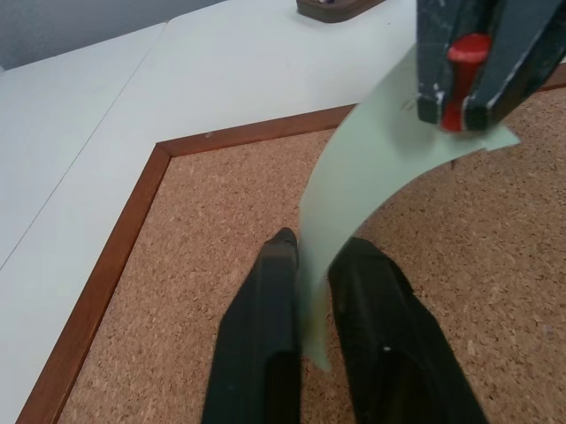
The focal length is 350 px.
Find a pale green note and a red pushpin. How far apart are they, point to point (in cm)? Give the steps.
Pale green note: pixel (382, 147), depth ≈ 7.6 cm
Red pushpin: pixel (469, 52), depth ≈ 5.6 cm
Offset across the image ≈ 1.5 cm
Depth offset = 7.6 - 5.6 = 2.0 cm
Straight-line distance = sqrt(offset across the image^2 + depth offset^2) = sqrt(1.5^2 + 2.0^2) = 2.5 cm
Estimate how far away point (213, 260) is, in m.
0.161
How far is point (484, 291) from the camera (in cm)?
11.8
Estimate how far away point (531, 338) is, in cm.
10.5
